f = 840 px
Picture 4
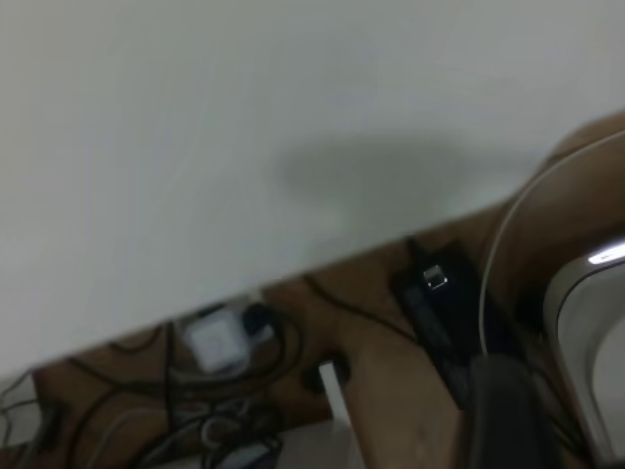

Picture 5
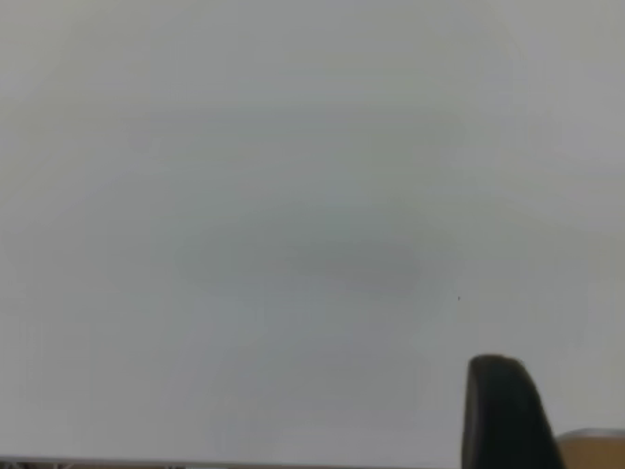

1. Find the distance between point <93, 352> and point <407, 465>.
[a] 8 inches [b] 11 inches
[a] 8 inches
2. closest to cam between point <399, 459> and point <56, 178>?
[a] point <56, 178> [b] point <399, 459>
[b] point <399, 459>
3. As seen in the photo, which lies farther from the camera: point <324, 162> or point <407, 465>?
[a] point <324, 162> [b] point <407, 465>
[a] point <324, 162>
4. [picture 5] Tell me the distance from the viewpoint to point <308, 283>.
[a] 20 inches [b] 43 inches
[a] 20 inches
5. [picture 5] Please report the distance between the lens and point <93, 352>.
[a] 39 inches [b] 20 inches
[b] 20 inches
